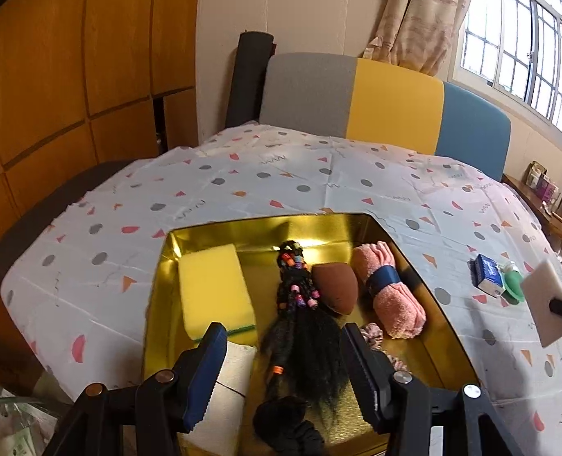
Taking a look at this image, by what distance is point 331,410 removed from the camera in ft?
0.585

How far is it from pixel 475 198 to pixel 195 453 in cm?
82.1

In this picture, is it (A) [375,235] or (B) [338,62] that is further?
(B) [338,62]

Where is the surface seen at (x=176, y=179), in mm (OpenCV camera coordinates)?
(-238, -115, 537)

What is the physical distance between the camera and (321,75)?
916 millimetres

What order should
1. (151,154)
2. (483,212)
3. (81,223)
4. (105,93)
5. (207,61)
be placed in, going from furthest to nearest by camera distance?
(207,61) → (151,154) → (105,93) → (483,212) → (81,223)

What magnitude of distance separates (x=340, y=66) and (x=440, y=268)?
3.027ft

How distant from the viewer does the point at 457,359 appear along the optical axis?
0.567ft

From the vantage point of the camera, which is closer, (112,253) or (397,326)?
(397,326)

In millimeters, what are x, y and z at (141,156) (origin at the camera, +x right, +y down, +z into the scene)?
(-651, -353, 1023)

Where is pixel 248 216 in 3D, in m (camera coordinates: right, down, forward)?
(-0.055, -0.019, 0.416)

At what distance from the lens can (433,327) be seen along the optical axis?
216mm

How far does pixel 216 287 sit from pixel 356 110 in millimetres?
945

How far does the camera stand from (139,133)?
0.977m

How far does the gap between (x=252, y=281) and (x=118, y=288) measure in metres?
0.185

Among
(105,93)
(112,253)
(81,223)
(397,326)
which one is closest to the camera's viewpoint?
(397,326)

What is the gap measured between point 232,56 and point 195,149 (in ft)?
2.777

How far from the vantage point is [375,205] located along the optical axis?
0.485 meters

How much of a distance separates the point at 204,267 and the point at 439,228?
44.8 cm

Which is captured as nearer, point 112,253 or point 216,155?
point 112,253

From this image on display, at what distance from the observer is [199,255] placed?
28.2 centimetres

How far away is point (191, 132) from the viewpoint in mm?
1384

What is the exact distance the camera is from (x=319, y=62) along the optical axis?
0.903m
